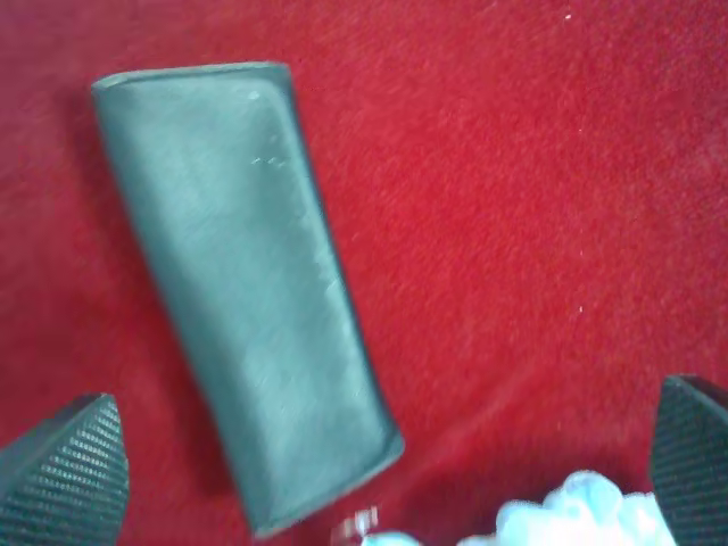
Taking 16 in as the threshold, is the point at (200, 34) beyond it from the camera? -> no
Compute the depth of the point at (416, 291) in camera coordinates. -> The point at (416, 291) sits about 11.9 in away.
How far back from the lens is the point at (355, 308)? -> About 11.1 in from the camera.
Kindly provide the distance between the point at (355, 308) and the point at (356, 183). -> I'd say 2.2 in.
what depth is the point at (356, 183) at -> The camera is 11.6 in from the point at (356, 183).
How far is the point at (410, 222) from where the picture was taken? -> The depth is 11.8 in.
